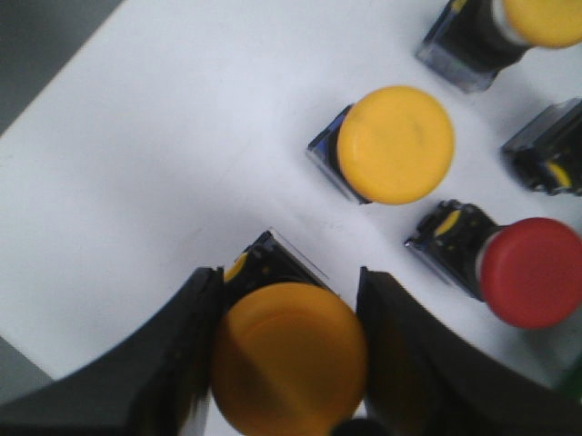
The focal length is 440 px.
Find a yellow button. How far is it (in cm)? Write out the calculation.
Location: (396, 135)
Opposite edges: (396, 86), (396, 203)
Span in the image = 203 - 86 = 117 px
Real span ≈ 3.8 cm
Distance from the camera = focal length * real span / span in the image = 440 * 3.8 / 117 = 14.3 cm
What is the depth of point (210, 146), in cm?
21.3
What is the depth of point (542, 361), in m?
0.233
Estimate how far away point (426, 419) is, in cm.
7.7
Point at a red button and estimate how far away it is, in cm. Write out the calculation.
Location: (532, 261)
Opposite edges: (531, 218), (531, 327)
Span in the image = 327 - 218 = 109 px
Real span ≈ 3.7 cm
Distance from the camera = focal length * real span / span in the image = 440 * 3.7 / 109 = 14.9 cm
